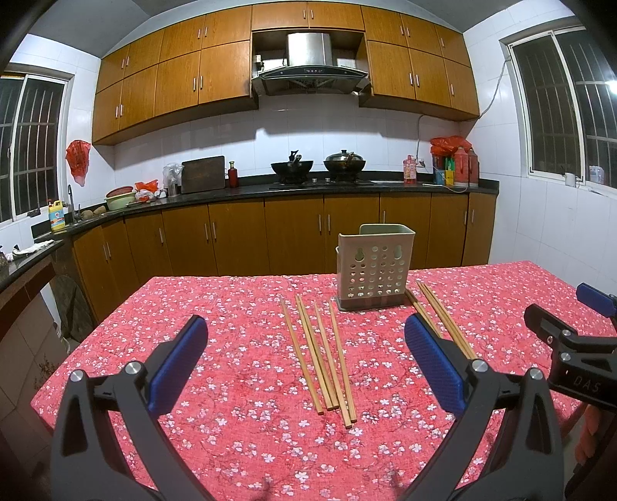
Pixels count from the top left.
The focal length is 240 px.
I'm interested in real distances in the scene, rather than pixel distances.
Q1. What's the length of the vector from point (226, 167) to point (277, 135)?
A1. Roughly 0.52m.

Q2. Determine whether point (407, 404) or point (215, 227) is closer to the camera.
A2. point (407, 404)

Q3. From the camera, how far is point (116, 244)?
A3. Looks like 1.33m.

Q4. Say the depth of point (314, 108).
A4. 1.80m from the camera.

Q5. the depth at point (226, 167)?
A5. 1.91m, roughly.

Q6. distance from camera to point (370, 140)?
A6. Close to 1.92m.

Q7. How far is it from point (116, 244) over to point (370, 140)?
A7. That's roughly 2.26m.

